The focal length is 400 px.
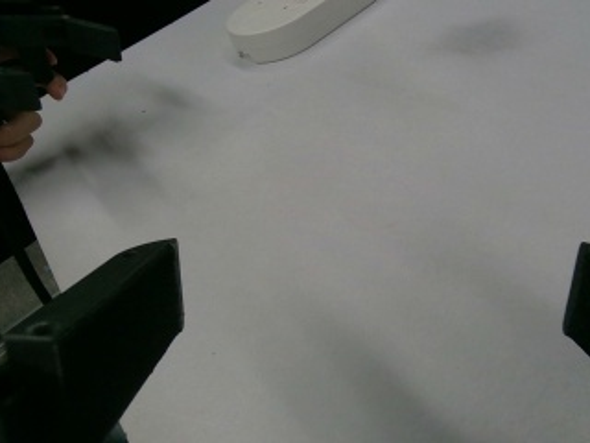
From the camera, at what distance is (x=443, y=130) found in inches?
9.75

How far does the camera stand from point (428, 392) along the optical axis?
15.6 centimetres

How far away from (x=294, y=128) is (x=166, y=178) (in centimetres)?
10.5

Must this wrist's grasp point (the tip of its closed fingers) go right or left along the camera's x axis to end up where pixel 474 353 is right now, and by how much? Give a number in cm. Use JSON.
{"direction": "right", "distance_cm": 5.5}

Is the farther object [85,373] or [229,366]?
[229,366]

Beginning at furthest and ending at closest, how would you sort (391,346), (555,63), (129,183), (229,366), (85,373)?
(129,183), (555,63), (229,366), (391,346), (85,373)

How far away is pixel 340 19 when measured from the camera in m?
0.386

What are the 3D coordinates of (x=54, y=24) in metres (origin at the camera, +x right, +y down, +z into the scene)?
(-0.185, -0.152, 0.326)

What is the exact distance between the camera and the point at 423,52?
0.313m

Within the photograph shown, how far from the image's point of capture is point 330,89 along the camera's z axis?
1.058 ft

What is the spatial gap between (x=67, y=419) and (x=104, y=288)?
0.021m

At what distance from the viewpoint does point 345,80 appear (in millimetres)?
324

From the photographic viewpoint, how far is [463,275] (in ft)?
0.594

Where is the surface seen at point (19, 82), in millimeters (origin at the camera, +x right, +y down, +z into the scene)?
(-160, -82, 248)

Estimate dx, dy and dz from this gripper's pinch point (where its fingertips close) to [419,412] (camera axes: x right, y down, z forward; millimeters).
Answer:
(30, 68, 41)

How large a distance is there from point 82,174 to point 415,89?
0.290 meters

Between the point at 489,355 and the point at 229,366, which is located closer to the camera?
the point at 489,355

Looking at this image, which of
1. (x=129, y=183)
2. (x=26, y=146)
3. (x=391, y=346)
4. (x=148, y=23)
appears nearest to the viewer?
(x=391, y=346)

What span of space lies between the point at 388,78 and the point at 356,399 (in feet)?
0.780

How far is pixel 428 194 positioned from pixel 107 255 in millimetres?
213

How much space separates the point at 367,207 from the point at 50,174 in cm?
31.0

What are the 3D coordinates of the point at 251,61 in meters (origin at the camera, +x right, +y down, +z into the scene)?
(-0.042, -0.158, 0.402)

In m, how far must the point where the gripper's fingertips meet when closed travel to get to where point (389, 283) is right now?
0.090

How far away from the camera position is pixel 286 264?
0.223 meters

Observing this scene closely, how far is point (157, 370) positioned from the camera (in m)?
0.210

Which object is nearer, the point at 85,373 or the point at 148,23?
the point at 85,373

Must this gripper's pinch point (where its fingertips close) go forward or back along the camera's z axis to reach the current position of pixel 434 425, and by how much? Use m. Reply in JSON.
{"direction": "forward", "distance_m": 0.037}
